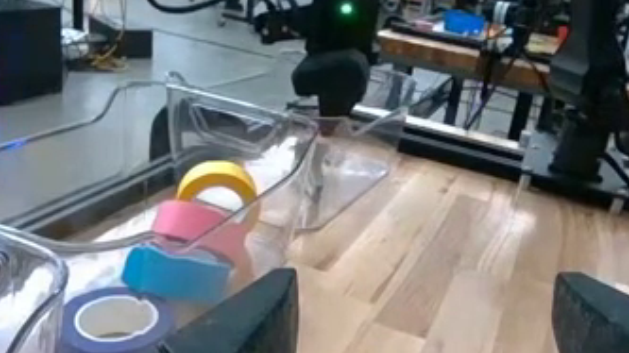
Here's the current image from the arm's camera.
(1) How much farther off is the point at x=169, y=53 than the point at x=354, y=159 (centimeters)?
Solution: About 421.1 cm.
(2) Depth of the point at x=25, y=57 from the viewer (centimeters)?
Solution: About 359.9 cm.
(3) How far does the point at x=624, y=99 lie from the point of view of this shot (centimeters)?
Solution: About 65.1 cm.
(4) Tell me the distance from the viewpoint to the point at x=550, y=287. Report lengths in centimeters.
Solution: About 49.3 cm.
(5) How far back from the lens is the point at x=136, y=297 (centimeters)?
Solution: About 36.6 cm.
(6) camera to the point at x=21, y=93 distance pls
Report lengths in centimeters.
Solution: About 362.5 cm.
